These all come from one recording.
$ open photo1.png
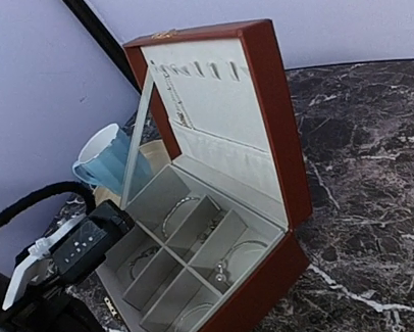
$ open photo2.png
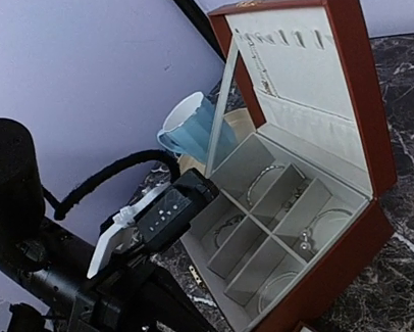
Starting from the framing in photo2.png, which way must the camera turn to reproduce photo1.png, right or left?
Right
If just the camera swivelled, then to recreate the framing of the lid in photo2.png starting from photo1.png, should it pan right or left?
Left
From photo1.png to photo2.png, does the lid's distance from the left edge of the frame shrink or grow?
Grow
